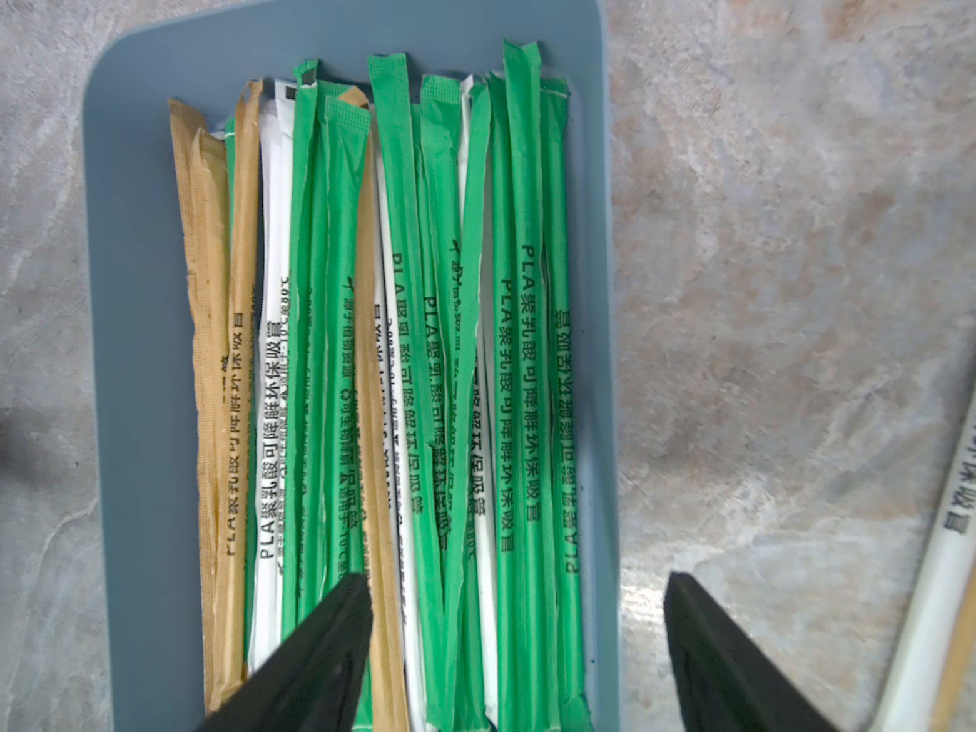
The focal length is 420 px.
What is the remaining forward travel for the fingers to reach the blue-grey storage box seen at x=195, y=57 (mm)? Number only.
124
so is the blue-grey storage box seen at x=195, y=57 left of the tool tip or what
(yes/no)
yes
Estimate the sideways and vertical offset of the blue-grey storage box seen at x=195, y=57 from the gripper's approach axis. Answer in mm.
left 129 / up 111
